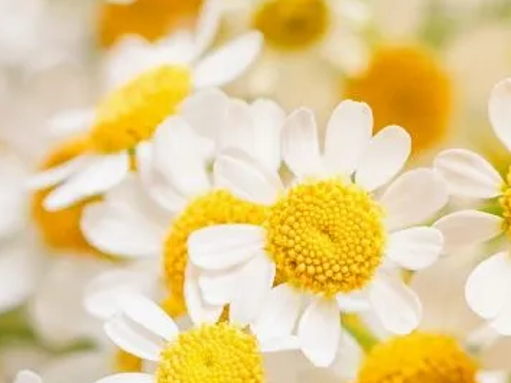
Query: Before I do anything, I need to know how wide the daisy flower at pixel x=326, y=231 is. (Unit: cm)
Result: It measures about 1.6 centimeters.
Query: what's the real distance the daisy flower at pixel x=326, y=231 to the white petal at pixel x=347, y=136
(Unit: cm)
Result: Estimated: 0.7 centimeters.
